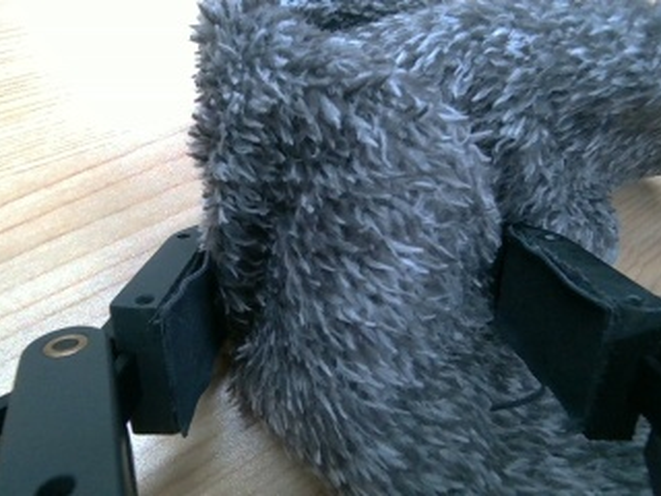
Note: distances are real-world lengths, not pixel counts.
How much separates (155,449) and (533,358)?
8.0 centimetres

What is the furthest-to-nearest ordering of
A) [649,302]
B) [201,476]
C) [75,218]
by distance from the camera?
[75,218] > [201,476] > [649,302]

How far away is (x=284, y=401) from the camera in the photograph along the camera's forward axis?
8.0cm

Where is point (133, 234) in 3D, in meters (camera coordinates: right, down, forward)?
(-0.051, -0.003, 0.114)

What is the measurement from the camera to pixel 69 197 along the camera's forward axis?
0.383ft

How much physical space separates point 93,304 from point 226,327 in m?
0.037

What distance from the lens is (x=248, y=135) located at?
74 mm

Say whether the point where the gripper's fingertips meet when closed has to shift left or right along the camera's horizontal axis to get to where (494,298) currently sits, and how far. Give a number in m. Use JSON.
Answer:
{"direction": "right", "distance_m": 0.028}

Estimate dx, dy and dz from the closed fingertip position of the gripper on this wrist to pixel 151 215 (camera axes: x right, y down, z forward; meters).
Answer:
(-0.054, -0.016, 0.004)

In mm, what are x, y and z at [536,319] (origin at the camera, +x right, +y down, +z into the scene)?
(38, 13, 85)

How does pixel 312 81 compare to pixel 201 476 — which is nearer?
pixel 312 81

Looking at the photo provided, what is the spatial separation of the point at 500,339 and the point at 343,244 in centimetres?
4.4

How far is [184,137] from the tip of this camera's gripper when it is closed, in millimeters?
67

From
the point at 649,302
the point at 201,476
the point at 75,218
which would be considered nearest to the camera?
the point at 649,302

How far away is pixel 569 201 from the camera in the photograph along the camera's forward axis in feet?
0.325

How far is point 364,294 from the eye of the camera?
0.076 meters

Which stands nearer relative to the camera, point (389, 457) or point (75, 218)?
point (389, 457)

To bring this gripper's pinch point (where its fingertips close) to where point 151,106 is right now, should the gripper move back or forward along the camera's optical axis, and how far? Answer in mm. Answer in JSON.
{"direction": "forward", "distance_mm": 23}

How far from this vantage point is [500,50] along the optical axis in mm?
86

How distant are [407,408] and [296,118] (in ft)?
0.172

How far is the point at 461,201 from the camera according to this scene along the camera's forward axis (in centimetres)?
8.0

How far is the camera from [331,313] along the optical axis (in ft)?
0.250

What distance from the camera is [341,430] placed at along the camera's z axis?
77 mm

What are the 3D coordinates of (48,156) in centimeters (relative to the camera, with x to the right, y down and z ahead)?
(-7.9, -2.6, 12.2)

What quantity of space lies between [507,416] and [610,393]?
2.1cm

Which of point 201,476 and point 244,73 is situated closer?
point 244,73
